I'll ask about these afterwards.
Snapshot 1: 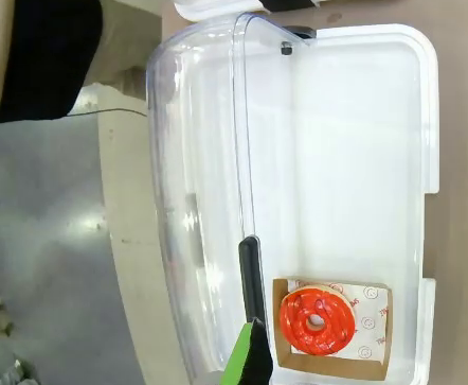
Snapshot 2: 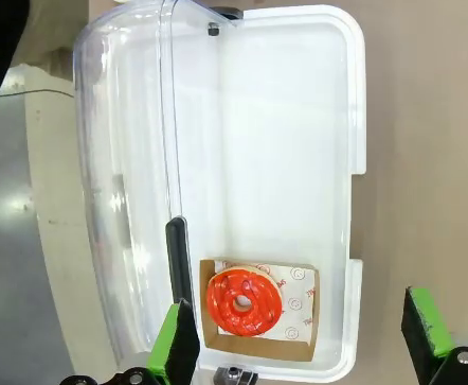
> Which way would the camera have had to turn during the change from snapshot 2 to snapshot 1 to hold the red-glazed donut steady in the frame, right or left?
right
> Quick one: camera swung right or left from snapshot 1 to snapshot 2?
right
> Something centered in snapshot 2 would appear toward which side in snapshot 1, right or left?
right
